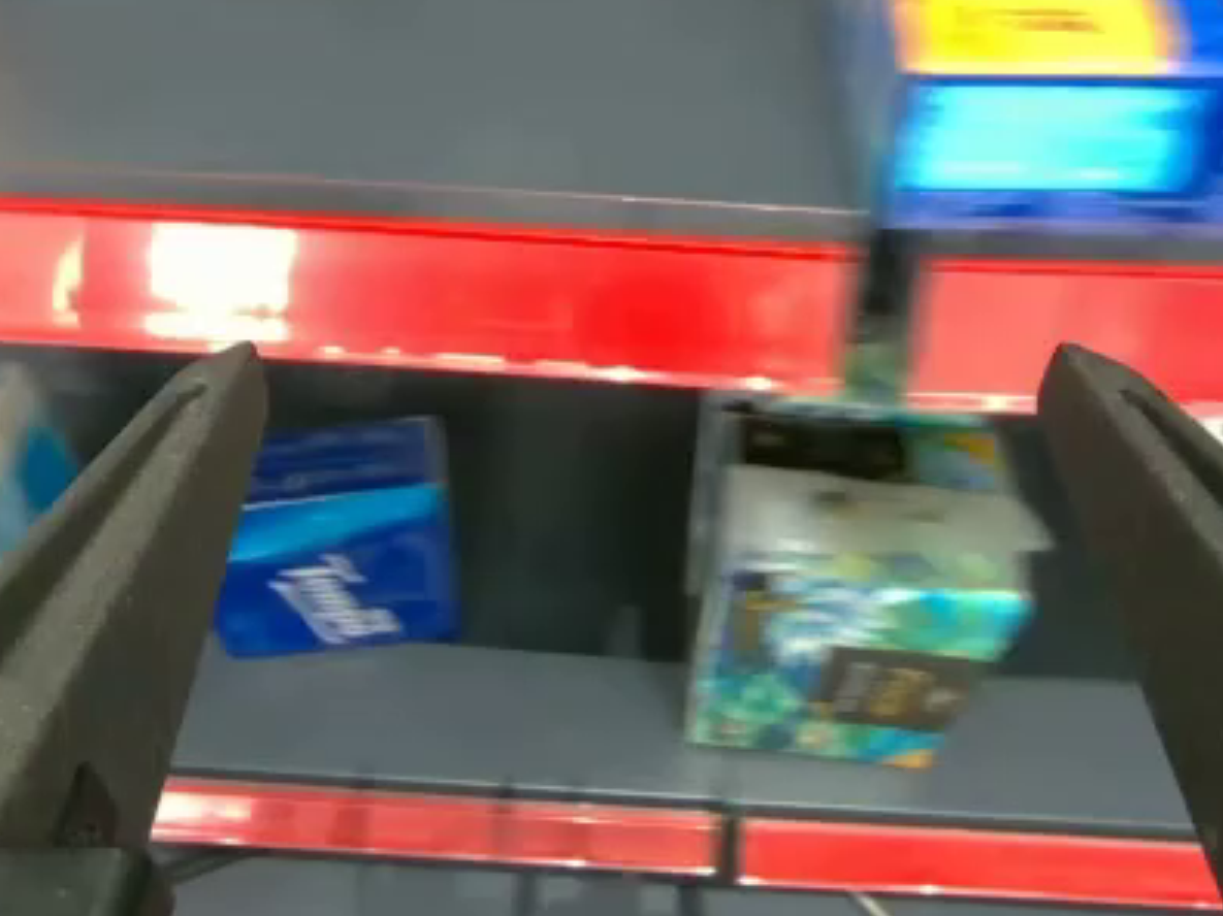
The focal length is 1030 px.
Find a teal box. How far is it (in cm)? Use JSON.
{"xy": [868, 601], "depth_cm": 45.2}
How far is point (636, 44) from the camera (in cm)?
31.3
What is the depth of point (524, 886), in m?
0.601
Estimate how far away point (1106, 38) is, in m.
0.223
